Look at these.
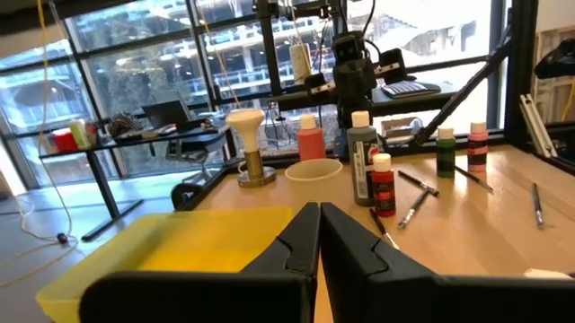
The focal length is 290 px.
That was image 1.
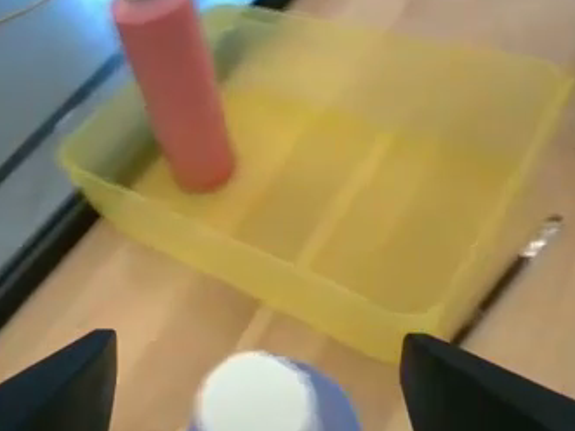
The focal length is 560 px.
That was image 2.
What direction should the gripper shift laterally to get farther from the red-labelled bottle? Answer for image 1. Left.
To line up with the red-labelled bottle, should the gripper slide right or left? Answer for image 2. Left.
